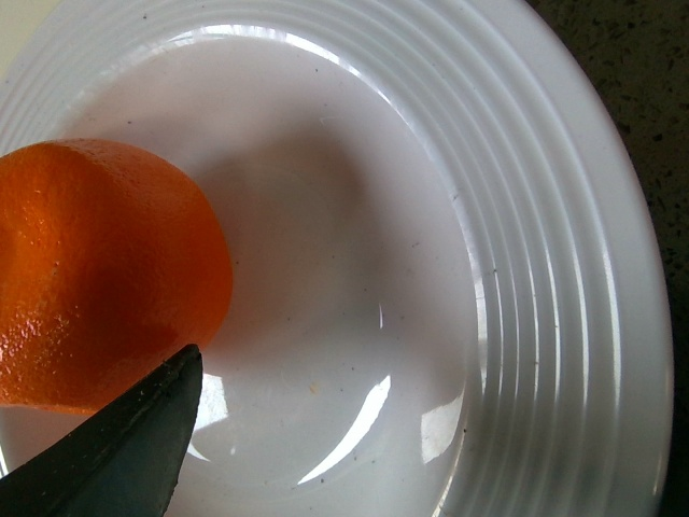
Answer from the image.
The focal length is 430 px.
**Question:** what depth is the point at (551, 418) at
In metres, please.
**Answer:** It's about 0.075 metres away.

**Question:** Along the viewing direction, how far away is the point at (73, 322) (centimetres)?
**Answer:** Looks like 9.0 centimetres.

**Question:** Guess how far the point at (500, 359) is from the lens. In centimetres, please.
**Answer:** It's 8.2 centimetres away.

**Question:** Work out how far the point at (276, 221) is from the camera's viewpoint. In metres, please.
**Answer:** Maybe 0.128 metres.

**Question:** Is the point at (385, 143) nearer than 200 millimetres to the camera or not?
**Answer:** yes

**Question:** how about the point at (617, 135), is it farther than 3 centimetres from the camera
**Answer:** yes

